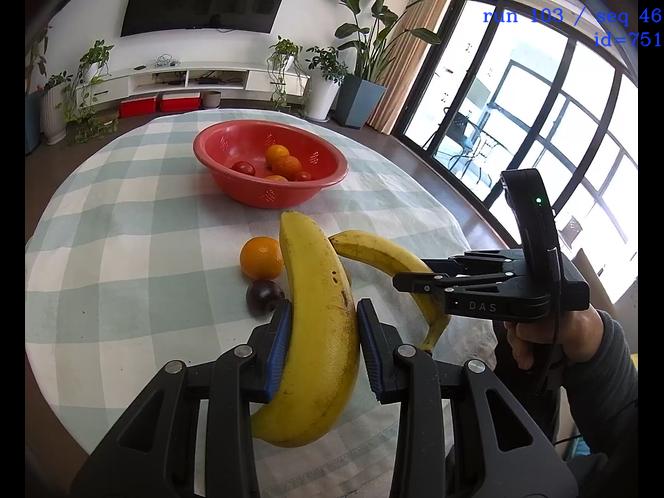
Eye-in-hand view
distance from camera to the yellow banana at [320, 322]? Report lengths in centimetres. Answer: 11.1 cm
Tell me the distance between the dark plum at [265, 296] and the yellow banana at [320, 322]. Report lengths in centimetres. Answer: 8.7 cm
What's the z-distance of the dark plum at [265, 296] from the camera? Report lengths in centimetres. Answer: 18.4 cm
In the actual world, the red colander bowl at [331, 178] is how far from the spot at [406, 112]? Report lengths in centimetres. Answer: 279.1 cm
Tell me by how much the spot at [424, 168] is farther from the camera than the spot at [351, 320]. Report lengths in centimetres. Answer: 204.9 cm
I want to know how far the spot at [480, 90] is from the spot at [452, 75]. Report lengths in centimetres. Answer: 41.6 cm
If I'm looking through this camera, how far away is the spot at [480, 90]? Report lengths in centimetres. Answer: 161.5 cm
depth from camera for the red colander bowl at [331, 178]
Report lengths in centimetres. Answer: 26.2 cm
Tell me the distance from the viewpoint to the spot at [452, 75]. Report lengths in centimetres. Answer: 184.6 cm
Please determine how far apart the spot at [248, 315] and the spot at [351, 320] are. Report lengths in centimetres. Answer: 10.5 cm
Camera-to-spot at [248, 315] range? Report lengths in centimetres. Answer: 18.4 cm
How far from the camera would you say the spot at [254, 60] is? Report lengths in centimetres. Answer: 159.3 cm
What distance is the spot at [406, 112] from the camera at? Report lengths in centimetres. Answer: 239.7 cm
